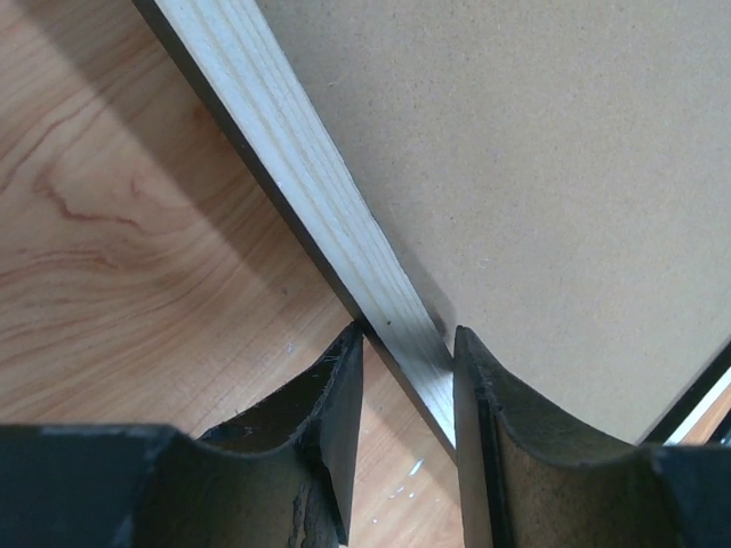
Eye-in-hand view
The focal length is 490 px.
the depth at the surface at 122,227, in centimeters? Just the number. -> 13.5
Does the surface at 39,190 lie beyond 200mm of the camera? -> no
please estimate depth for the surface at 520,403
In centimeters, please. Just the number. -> 8.6
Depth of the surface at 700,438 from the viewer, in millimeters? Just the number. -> 324
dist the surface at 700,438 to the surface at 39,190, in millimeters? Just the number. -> 396
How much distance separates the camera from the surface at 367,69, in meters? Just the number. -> 0.137
